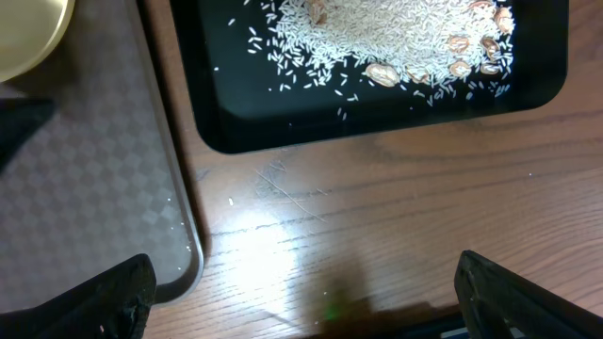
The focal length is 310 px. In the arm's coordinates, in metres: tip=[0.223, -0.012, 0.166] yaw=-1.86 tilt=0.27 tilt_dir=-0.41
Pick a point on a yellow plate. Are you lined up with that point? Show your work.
Yellow plate: pixel (34, 19)
Spot straight below the gripper: (293, 174)
Offset right in the picture ≈ -0.206 m
Offset up in the picture ≈ 0.127 m
Picture right, in the arm's axes = (cos(yaw), sin(yaw)) = (cos(-1.86), sin(-1.86)) = (-0.285, -0.958)
Picture up, in the arm's axes = (-sin(yaw), cos(yaw)) = (0.958, -0.285)
Move = offset right × picture right + offset up × picture up = -0.206 × (-0.285, -0.958) + 0.127 × (0.958, -0.285) = (0.180, 0.161) m
Goal = tip + move = (0.223, -0.012) + (0.180, 0.161) = (0.403, 0.149) m
Distance to move = √(0.180² + 0.161²) = 0.241 m
Lined up (within 0.02 m)? 0.241 ≥ 0.02, so no
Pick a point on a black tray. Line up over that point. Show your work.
Black tray: pixel (252, 119)
Spot straight below the gripper: (293, 174)
Offset right in the picture ≈ -0.035 m
Offset up in the picture ≈ 0.049 m
Picture right, in the arm's axes = (cos(yaw), sin(yaw)) = (cos(-1.86), sin(-1.86)) = (-0.285, -0.958)
Picture up, in the arm's axes = (-sin(yaw), cos(yaw)) = (0.958, -0.285)
Move = offset right × picture right + offset up × picture up = -0.035 × (-0.285, -0.958) + 0.049 × (0.958, -0.285) = (0.057, 0.020) m
Goal = tip + move = (0.223, -0.012) + (0.057, 0.020) = (0.280, 0.008) m
Distance to move = √(0.057² + 0.020²) = 0.060 m
Lined up before moving (within 0.02 m)? 0.060 ≥ 0.02, so no
